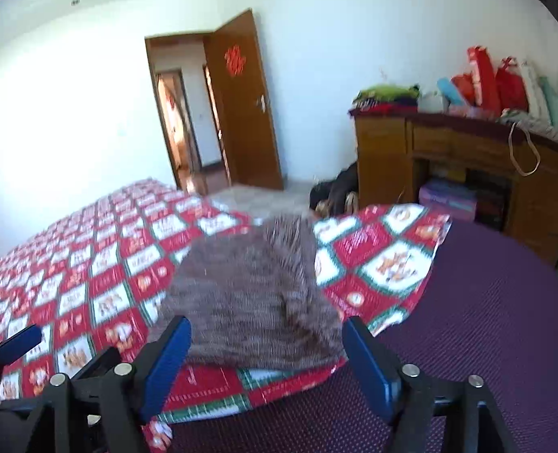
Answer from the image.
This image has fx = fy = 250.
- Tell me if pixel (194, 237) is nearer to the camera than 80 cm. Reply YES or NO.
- YES
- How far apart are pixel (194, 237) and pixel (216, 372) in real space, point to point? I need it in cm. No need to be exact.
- 36 cm
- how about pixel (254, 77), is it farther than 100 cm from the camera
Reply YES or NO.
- YES
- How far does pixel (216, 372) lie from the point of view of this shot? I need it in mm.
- 199 mm
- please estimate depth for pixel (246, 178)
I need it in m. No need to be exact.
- 2.96 m
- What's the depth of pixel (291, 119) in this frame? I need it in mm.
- 2166 mm
